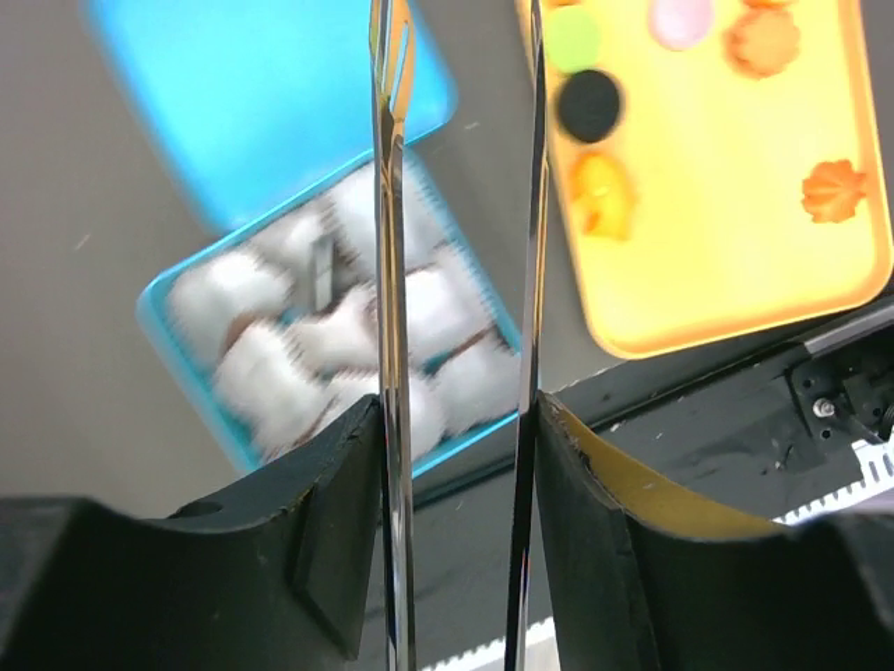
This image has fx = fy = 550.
Measured left/right from the fingertips, the blue tin at pixel 151,312 sits 18.3 cm to the left.
Along the gripper's pointing direction, the blue tin at pixel 151,312 lies ahead of the fingertips by 13.6 cm.
